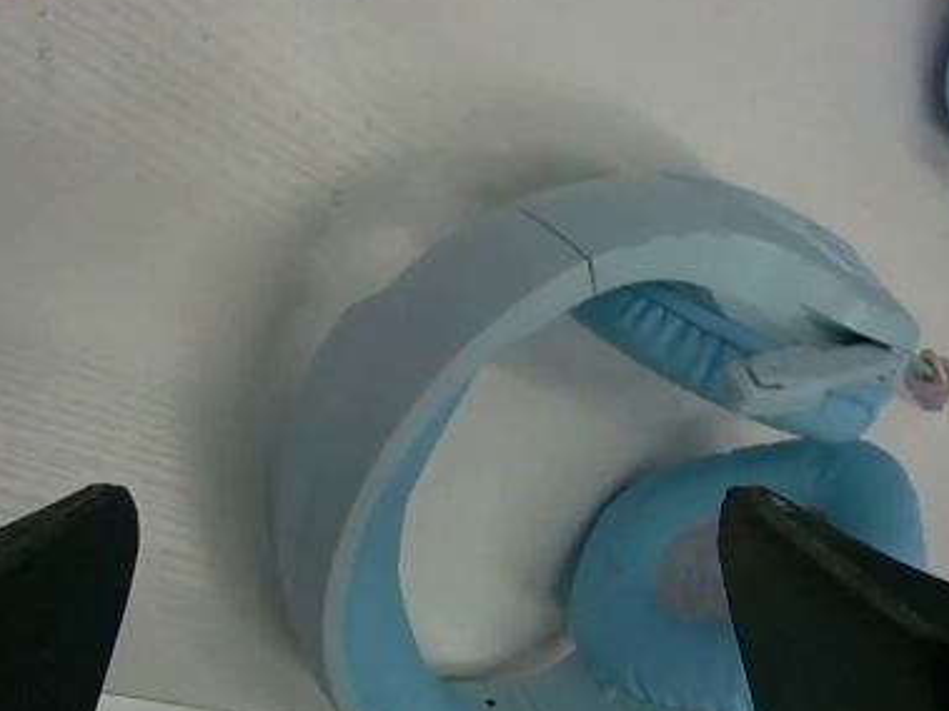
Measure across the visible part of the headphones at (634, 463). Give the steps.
Actual size ~ 16.8 cm
Edge pixels: (278, 572), (892, 386)
Size in the image = sqrt((892 - 278)**2 + (572 - 386)**2) = 642 px
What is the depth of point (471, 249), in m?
0.229
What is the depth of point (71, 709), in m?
0.127
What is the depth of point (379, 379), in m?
0.225
